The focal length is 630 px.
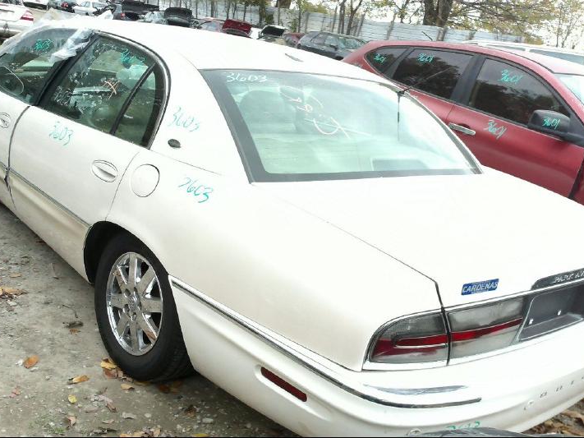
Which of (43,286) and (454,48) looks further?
(454,48)

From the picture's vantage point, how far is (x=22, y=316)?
334 cm

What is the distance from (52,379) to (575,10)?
28569 mm

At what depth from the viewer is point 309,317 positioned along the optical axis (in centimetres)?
203

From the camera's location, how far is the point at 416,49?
619cm

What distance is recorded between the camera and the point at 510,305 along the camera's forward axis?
6.99ft

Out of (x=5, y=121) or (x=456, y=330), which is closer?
(x=456, y=330)

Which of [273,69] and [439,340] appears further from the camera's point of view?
[273,69]

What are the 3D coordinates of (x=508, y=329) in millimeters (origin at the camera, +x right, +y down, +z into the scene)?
(733, 377, 2155)

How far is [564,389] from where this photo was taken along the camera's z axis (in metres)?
2.31

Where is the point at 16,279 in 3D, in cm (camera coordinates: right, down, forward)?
(-166, 37, 375)

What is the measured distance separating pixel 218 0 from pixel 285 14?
31.9 feet

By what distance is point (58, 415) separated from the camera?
257 cm

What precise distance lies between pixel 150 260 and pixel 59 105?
1.39 metres

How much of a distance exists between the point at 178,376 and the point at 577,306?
167cm

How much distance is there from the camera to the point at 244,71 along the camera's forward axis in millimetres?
3047

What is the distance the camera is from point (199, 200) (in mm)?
2479

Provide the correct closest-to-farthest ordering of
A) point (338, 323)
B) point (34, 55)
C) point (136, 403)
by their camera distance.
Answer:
point (338, 323) < point (136, 403) < point (34, 55)

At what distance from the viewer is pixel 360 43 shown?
20.2 metres

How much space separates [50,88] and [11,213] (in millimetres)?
1547

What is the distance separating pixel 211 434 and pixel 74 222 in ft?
4.20

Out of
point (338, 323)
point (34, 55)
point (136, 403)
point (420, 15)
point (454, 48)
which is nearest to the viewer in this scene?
point (338, 323)

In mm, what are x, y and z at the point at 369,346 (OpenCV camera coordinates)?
(236, 390, 1936)
